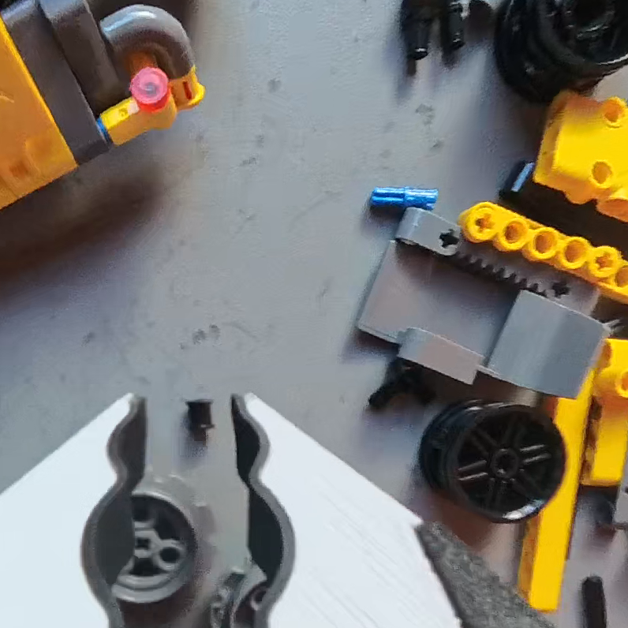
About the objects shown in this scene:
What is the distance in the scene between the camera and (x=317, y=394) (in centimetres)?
17.7

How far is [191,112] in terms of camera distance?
0.174 metres

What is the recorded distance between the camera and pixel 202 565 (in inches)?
6.57

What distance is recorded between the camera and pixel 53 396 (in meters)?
0.162

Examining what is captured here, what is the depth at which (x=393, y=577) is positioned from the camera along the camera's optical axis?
84 millimetres

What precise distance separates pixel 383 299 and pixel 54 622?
0.126 meters

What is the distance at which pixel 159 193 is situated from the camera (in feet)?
0.562

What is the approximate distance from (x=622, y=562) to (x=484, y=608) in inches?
5.28

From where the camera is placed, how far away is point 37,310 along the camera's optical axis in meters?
0.162

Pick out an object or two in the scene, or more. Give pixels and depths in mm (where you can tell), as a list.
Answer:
- small black spoked wheel (493,461): 167 mm
- dark grey wheel hub (151,543)
- tiny black connector pin (198,418): 164 mm

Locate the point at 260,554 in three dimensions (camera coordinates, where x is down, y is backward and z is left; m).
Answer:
(0.041, -0.104, 0.009)

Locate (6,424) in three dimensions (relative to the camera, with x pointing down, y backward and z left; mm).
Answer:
(29, -158, 83)

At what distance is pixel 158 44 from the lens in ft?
0.480

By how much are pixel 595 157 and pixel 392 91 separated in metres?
0.051
